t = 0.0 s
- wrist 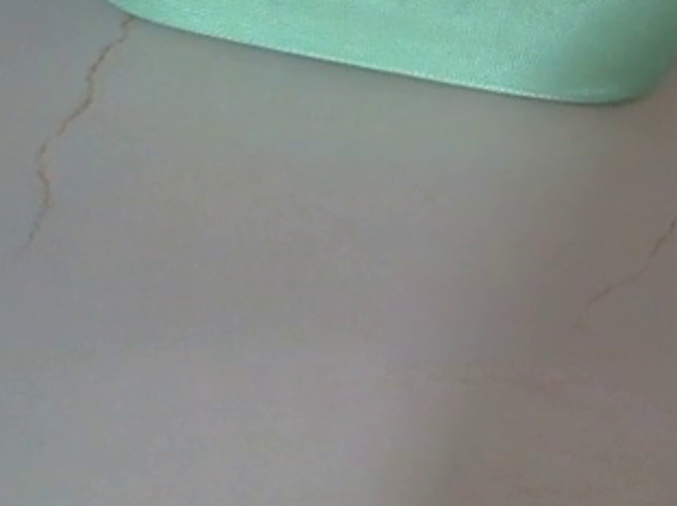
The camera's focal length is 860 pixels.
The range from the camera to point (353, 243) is 288 millimeters.
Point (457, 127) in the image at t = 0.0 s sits 302 millimeters from the camera.
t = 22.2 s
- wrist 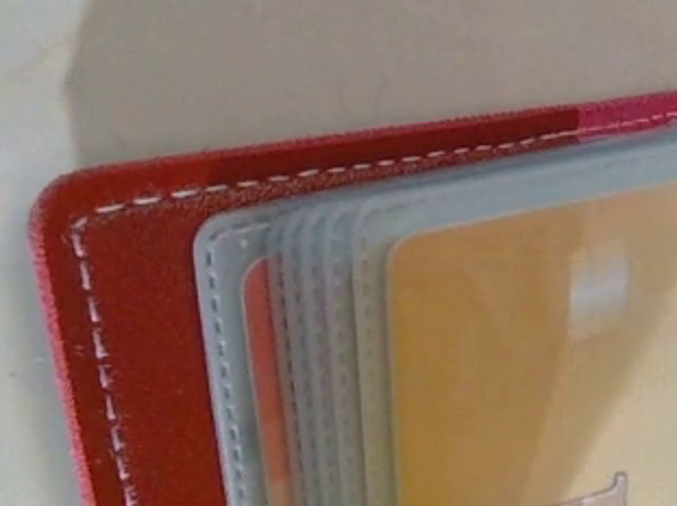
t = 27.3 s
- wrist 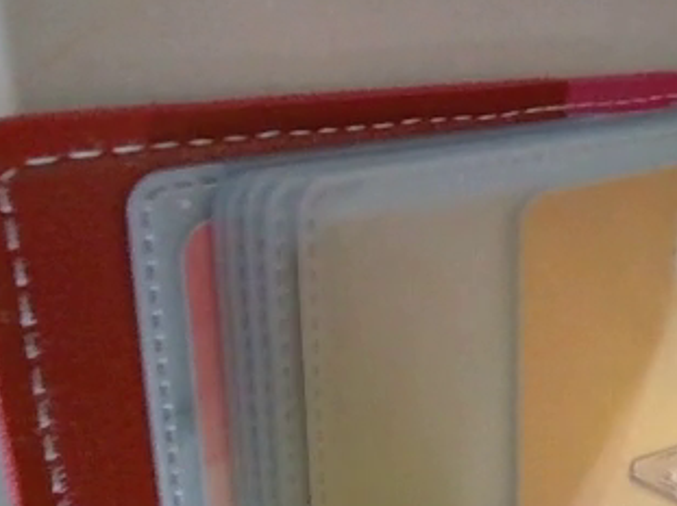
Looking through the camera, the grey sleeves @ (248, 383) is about 78 millimeters away.
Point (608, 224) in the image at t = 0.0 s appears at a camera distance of 288 millimeters.
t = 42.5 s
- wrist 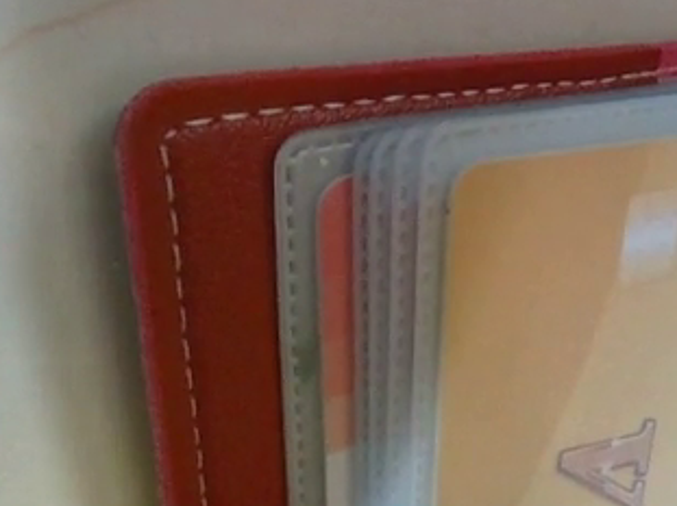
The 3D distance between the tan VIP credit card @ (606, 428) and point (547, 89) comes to 44 millimeters.
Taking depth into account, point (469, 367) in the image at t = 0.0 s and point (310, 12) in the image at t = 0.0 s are 126 millimeters apart.
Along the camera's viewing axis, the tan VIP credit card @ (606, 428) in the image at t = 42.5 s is 105 millimeters out.
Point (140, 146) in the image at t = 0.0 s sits 302 millimeters from the camera.
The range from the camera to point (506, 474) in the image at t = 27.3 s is 92 millimeters.
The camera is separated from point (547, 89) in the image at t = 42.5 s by 90 millimeters.
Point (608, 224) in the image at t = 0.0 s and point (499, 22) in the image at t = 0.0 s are 79 millimeters apart.
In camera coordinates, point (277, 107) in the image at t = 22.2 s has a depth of 81 millimeters.
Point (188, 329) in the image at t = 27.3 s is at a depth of 77 millimeters.
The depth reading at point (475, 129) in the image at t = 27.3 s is 88 millimeters.
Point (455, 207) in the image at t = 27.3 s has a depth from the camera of 81 millimeters.
